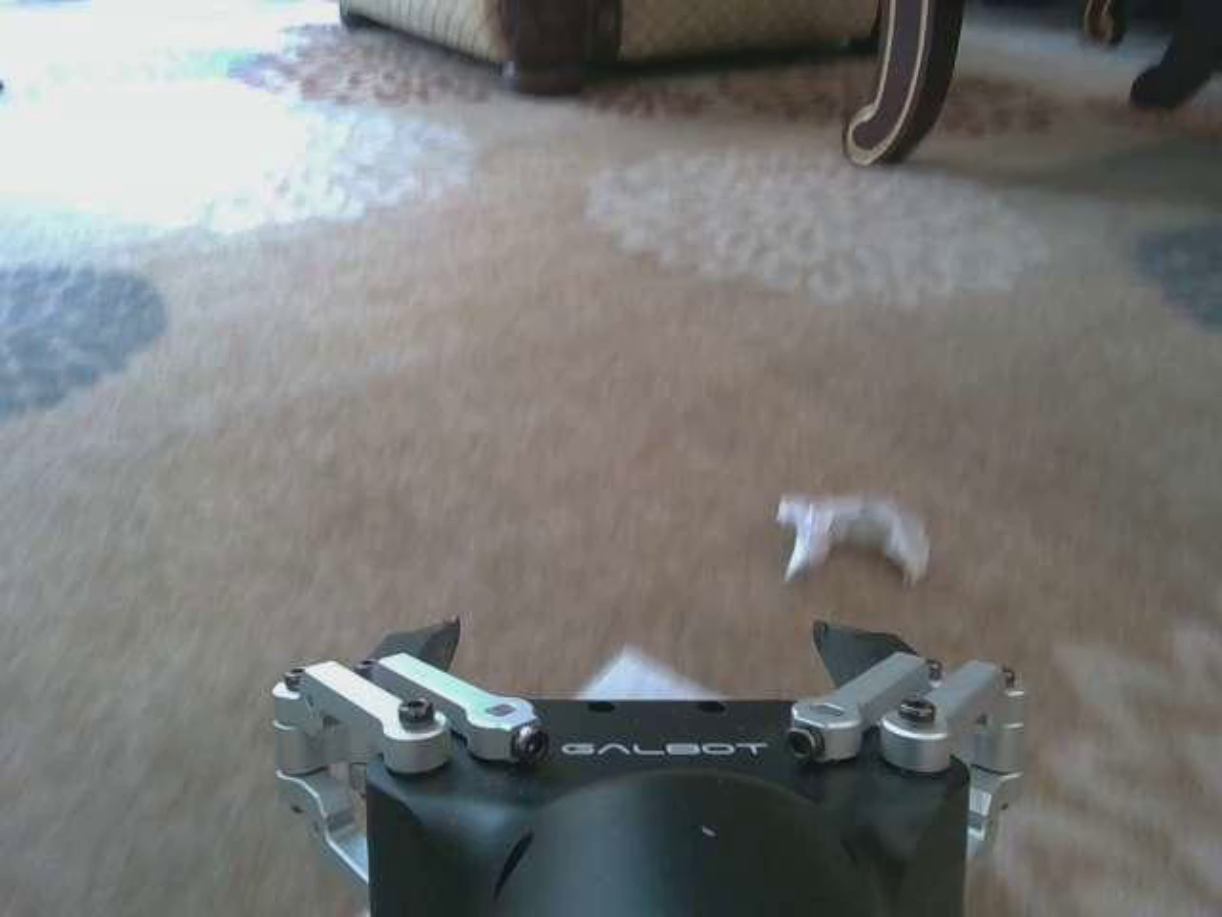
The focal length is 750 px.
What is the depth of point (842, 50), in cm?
146.5
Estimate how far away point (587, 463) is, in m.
0.406
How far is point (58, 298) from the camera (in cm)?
54.8
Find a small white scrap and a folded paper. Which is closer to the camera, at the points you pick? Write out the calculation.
Small white scrap: pixel (854, 533), depth ≈ 35.6 cm
Folded paper: pixel (640, 673), depth ≈ 29.7 cm
Depths: 29.7 < 35.6
Closer to the camera: folded paper
